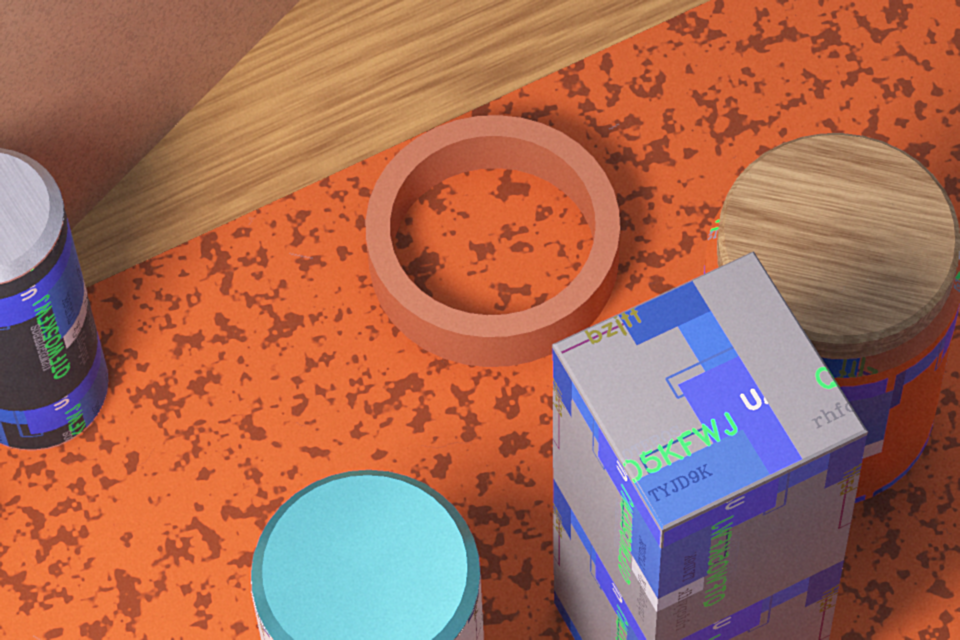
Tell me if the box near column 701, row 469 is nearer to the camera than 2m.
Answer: Yes
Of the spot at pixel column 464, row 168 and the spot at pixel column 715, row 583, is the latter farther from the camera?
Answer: No
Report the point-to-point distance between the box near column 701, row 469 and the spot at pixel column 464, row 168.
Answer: 0.306m
